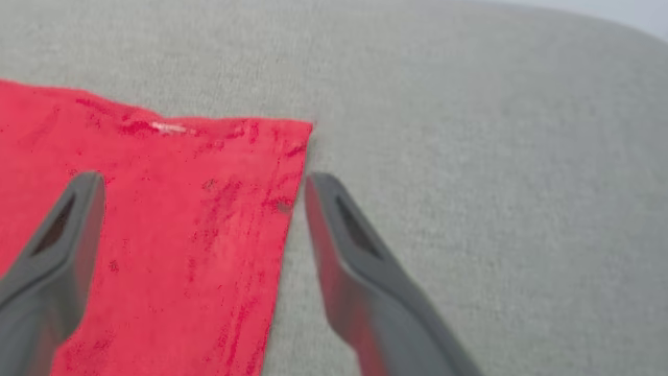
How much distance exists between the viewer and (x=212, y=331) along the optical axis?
0.214 meters

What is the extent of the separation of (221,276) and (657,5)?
0.601m

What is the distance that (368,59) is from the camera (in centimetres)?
34.8

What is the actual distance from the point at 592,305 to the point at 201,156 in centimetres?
19.5

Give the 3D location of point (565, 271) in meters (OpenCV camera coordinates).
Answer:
(0.105, 0.038, 0.273)

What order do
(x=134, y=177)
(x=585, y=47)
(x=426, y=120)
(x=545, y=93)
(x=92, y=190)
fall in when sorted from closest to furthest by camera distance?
(x=92, y=190)
(x=134, y=177)
(x=426, y=120)
(x=545, y=93)
(x=585, y=47)

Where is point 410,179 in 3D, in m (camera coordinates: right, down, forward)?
(0.038, -0.005, 0.287)

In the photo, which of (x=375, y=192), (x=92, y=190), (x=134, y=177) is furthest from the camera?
(x=375, y=192)

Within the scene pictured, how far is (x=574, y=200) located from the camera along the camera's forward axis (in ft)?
0.995

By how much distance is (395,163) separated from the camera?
29.2cm

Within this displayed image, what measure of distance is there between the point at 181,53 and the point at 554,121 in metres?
0.232

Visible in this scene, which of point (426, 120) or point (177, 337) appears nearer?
point (177, 337)

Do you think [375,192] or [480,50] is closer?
[375,192]

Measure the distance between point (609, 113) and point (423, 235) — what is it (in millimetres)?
167

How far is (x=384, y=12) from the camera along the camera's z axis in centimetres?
39.7

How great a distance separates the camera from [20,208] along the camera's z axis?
0.224 meters

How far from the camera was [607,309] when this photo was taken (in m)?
0.266

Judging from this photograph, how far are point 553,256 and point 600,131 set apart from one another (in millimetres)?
107

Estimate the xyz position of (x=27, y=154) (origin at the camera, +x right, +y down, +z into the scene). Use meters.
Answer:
(-0.164, -0.018, 0.245)

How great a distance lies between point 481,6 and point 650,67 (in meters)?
0.119

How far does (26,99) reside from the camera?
266 mm

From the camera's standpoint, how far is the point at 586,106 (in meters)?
0.357

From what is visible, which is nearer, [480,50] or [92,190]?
[92,190]
